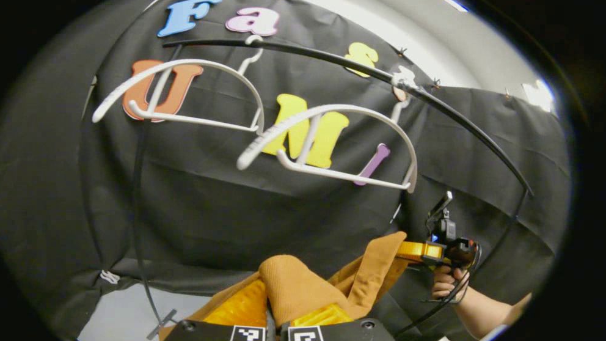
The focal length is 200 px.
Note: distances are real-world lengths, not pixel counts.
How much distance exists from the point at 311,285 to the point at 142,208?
2.819ft

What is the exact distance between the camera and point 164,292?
78.9 cm

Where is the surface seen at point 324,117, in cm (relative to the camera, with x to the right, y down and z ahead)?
(8.8, -24.4, 76.4)

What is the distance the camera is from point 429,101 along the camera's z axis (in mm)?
226

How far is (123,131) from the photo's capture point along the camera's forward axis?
48.6cm

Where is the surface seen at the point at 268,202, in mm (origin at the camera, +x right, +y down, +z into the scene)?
(-146, 154, 807)

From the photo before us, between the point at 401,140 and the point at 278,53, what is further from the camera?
the point at 401,140

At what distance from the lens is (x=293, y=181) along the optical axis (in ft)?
2.691

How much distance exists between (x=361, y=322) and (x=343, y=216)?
3.013ft

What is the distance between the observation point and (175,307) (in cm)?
72.1

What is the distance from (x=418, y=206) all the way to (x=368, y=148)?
18.89 inches

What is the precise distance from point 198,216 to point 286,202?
394mm

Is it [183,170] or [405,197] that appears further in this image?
[405,197]

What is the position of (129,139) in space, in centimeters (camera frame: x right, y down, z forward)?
(-63.7, -15.8, 51.0)

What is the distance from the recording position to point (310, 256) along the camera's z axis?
0.968 metres

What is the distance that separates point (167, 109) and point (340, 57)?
62.1 cm

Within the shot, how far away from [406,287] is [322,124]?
3.985ft

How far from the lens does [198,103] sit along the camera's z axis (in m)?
0.583

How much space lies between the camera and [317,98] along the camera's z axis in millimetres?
753

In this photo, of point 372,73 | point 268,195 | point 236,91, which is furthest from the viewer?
point 268,195

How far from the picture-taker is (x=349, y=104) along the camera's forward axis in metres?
0.820

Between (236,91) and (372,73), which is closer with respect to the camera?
(372,73)

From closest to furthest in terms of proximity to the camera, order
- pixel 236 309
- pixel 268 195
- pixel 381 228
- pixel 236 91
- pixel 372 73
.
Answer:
1. pixel 236 309
2. pixel 372 73
3. pixel 236 91
4. pixel 268 195
5. pixel 381 228
